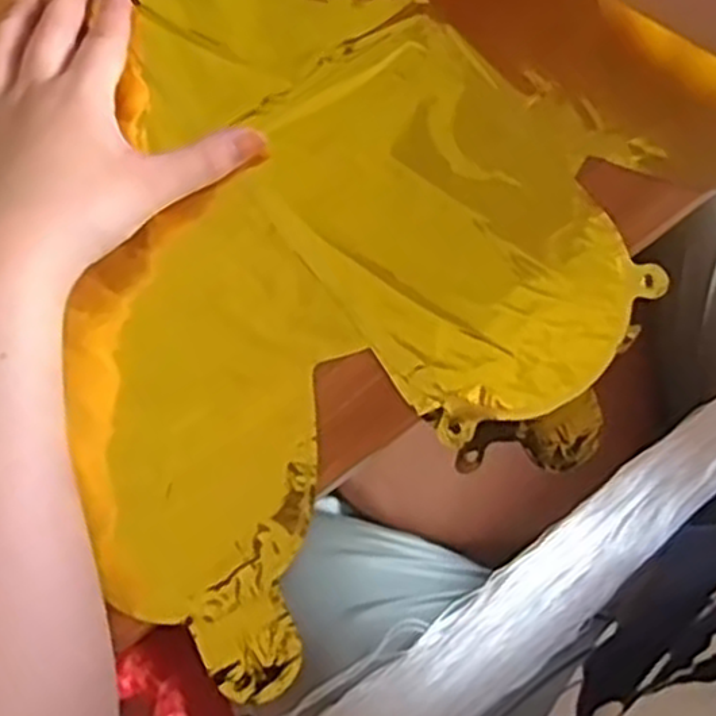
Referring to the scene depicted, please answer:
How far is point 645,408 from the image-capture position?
673 millimetres

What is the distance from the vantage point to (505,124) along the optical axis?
1.370 feet

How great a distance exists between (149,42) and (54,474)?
0.209 metres

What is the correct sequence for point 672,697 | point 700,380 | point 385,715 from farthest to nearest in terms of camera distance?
point 700,380 > point 385,715 > point 672,697

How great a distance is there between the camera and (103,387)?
419 mm

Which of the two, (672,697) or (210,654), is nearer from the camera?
(672,697)

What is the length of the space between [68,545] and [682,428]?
41.9 cm

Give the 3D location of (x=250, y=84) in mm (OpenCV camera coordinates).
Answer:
(-51, -131, 422)

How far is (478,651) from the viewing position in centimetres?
57.1

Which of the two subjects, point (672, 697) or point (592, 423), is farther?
point (592, 423)

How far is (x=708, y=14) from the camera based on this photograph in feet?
1.218

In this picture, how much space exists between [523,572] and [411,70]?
336mm

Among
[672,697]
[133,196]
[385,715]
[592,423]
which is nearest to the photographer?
[672,697]

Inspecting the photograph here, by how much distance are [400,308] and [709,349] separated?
353 mm

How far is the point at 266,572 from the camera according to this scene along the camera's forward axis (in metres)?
0.389

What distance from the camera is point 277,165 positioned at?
0.413m

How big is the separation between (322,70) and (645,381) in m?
0.371

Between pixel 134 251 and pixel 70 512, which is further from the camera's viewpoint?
pixel 134 251

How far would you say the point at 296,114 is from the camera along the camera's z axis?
1.372 feet

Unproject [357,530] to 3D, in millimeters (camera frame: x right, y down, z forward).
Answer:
(1, 114, 650)

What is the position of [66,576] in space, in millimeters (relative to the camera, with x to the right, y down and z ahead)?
(-105, 77, 351)

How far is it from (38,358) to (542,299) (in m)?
0.211

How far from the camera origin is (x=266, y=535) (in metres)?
0.389
